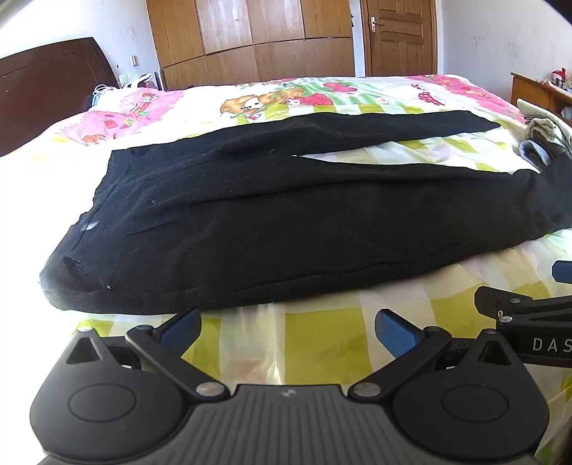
[INFO] true distance the spot at pixel <359, 265> to the spot at pixel <100, 258>: 29.9 centimetres.
[INFO] the spot at pixel <100, 258> depth (from camera): 27.5 centimetres.
[INFO] lens-to-spot at pixel <442, 167> distance: 31.1 centimetres.
[INFO] the spot at pixel <434, 129> depth (from camera): 44.0 centimetres.
[INFO] range to the spot at pixel <301, 231>: 26.2 centimetres.
[INFO] the spot at pixel <359, 265> depth estimate: 22.1 centimetres.
